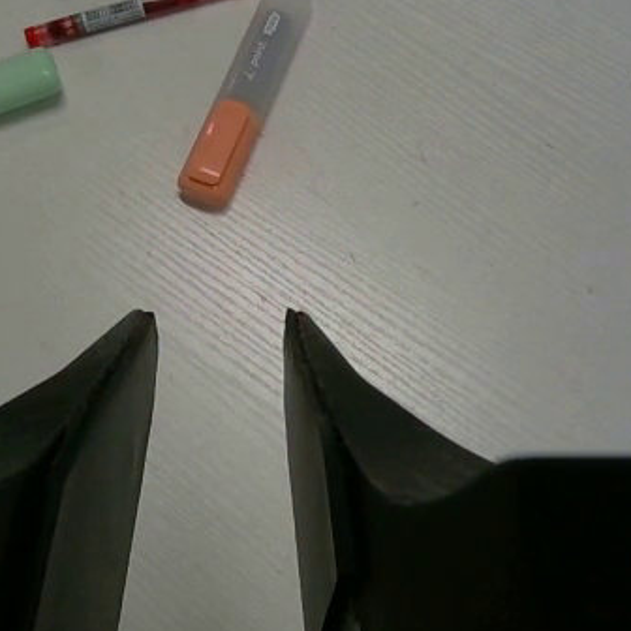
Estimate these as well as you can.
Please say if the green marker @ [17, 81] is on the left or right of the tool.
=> Looks like left.
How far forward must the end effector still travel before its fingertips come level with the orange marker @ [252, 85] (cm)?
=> Roughly 18.4 centimetres ahead of the tips.
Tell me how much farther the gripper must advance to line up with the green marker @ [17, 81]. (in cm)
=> Roughly 18.4 centimetres.
